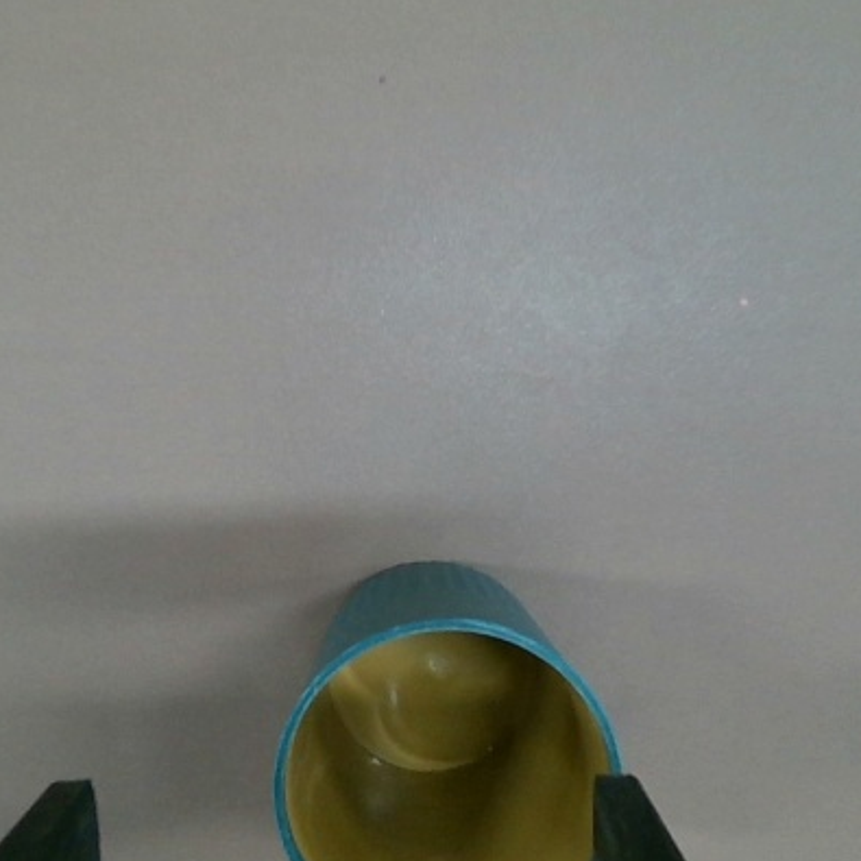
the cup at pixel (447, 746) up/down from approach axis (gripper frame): down 4.3 centimeters
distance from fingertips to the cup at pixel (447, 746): 13.0 centimeters
